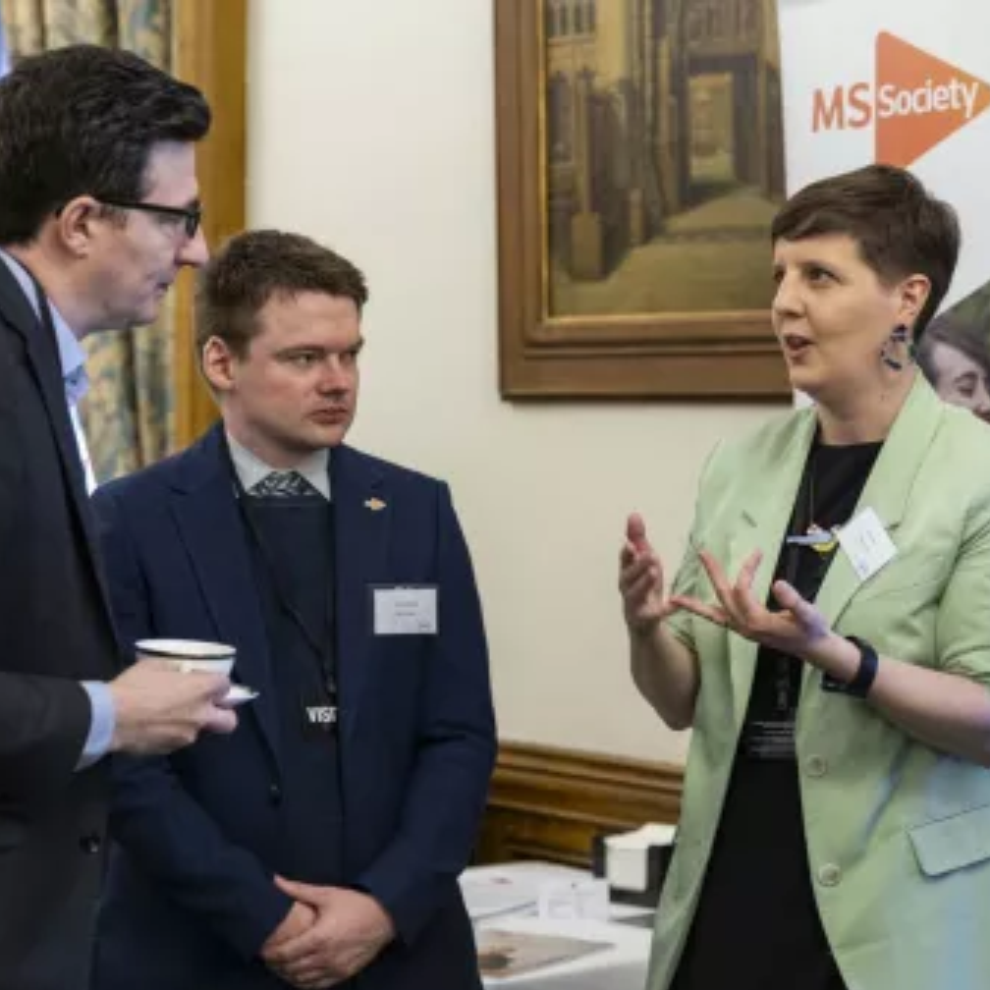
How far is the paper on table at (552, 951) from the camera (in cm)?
345.5
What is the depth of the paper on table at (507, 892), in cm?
399.8
